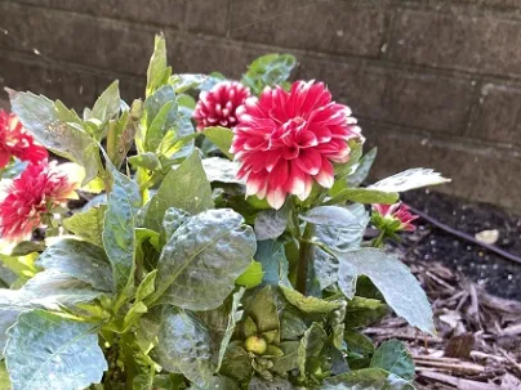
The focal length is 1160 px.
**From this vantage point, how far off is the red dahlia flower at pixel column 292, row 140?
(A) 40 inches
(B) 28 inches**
B

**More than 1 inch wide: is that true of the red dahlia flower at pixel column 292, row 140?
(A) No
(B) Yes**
B

